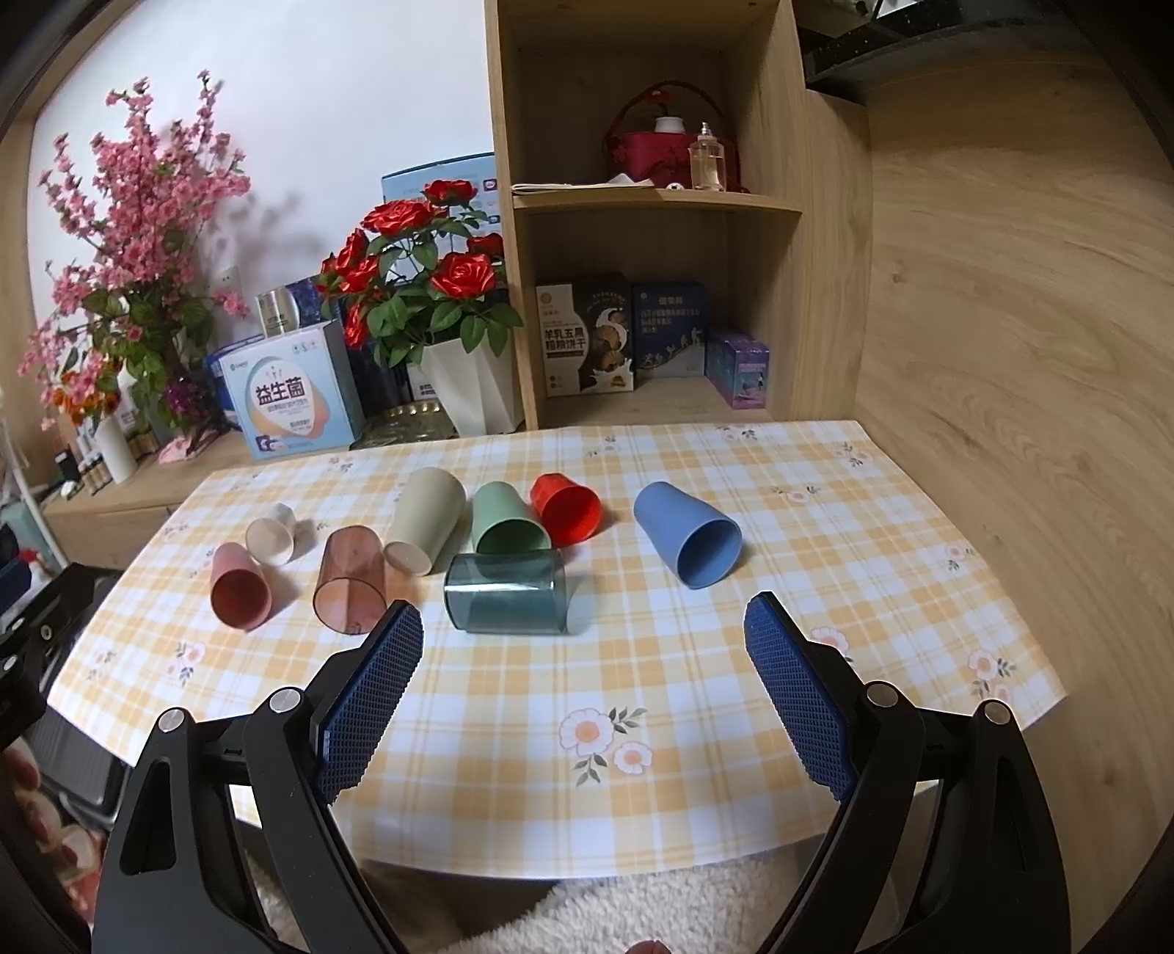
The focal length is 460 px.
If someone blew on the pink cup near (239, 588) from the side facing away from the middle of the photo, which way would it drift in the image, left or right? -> Right
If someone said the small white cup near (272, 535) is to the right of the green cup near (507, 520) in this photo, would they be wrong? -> Yes
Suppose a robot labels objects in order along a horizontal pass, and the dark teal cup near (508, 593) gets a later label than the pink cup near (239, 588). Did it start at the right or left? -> Left
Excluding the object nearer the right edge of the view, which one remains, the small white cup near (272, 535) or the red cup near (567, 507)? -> The small white cup
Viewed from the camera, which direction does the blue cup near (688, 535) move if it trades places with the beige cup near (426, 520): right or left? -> Left
